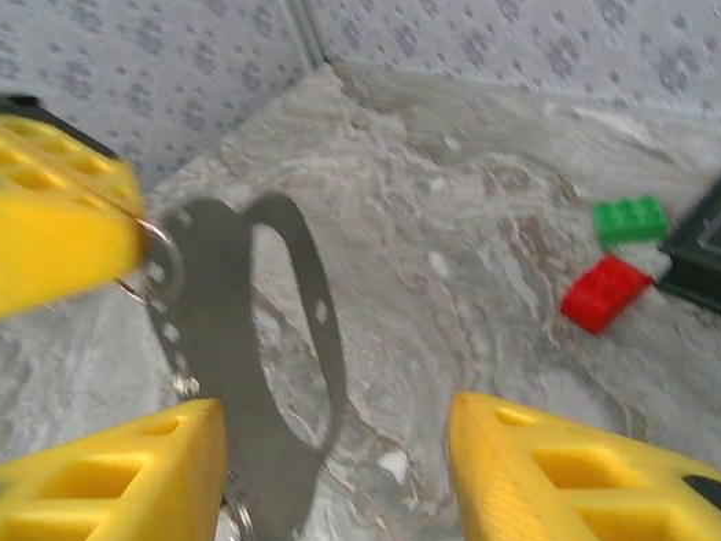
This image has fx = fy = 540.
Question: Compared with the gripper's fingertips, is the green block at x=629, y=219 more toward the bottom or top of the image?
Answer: Top.

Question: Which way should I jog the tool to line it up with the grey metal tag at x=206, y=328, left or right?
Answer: Left.

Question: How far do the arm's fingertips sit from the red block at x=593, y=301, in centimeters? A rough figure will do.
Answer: 34 cm.

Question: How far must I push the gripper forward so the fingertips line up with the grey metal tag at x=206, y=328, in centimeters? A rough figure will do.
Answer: 6 cm.

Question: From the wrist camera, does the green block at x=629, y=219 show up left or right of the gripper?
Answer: Right.

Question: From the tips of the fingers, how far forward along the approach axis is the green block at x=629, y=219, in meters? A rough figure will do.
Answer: 0.30 m.

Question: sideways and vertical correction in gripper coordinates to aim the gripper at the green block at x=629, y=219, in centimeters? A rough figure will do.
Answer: 23 cm to the right / 10 cm down.

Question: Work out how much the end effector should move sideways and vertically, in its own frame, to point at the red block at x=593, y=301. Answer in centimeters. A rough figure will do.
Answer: 18 cm to the right / 14 cm down.

